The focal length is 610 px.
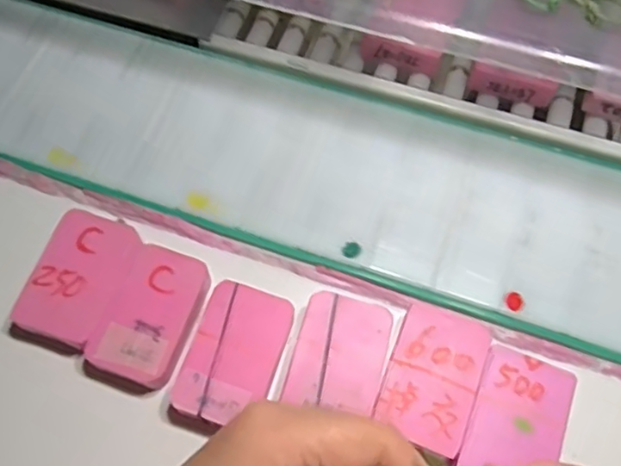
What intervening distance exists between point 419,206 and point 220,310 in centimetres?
13.1

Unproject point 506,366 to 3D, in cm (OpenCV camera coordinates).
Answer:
(10.0, 6.8, 31.3)

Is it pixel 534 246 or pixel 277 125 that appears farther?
pixel 277 125

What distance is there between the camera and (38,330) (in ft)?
1.063

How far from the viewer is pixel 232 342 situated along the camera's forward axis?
0.317 metres

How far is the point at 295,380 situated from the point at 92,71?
247 millimetres

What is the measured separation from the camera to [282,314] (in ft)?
1.073

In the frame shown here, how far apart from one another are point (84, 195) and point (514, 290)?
0.257 metres

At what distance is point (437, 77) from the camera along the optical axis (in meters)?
0.408

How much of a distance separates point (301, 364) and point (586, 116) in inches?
9.85

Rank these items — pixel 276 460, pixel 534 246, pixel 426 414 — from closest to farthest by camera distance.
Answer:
pixel 276 460
pixel 426 414
pixel 534 246

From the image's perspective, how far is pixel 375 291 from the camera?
0.348 meters

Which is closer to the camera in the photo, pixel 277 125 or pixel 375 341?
pixel 375 341

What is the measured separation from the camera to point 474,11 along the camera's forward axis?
1.358 ft

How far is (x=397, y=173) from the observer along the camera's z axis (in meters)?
0.369

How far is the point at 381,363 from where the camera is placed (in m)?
0.313

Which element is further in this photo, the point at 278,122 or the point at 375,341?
the point at 278,122

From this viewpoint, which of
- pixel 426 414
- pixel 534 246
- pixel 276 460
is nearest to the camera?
pixel 276 460

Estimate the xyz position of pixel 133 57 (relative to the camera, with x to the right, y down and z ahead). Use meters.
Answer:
(-0.120, -0.118, 0.412)

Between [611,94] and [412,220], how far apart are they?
15.0 cm

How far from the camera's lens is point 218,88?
399 mm

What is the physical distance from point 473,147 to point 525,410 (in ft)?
0.524

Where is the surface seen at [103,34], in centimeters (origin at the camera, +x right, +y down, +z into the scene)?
(-14.3, -13.8, 42.4)
